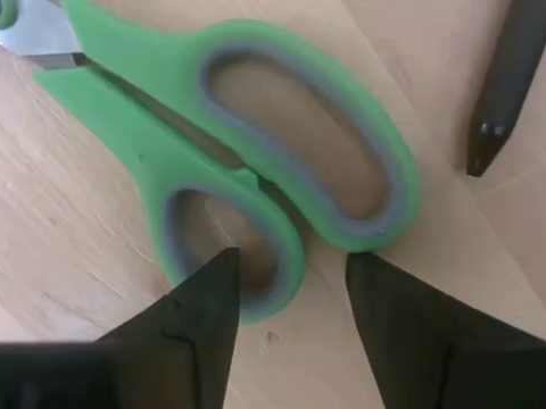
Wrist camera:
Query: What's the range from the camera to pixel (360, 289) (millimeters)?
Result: 92 mm.
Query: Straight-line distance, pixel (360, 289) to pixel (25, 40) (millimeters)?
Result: 98 mm.
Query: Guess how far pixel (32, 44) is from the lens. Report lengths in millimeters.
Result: 84 mm.
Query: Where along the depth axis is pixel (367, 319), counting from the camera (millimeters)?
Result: 90 mm.
